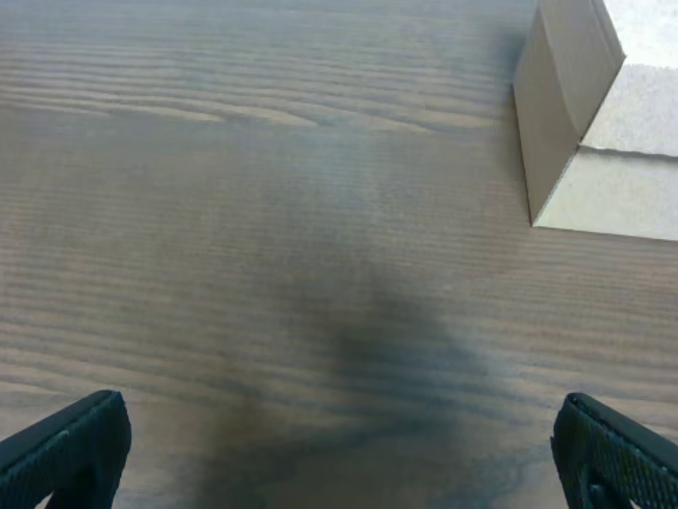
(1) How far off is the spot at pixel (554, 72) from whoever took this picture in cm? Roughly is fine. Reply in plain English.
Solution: 23 cm or so.
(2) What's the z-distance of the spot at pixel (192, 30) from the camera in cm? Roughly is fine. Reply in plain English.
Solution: 35 cm or so.
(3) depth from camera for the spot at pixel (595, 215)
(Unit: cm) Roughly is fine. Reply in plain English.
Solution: 23 cm from the camera.
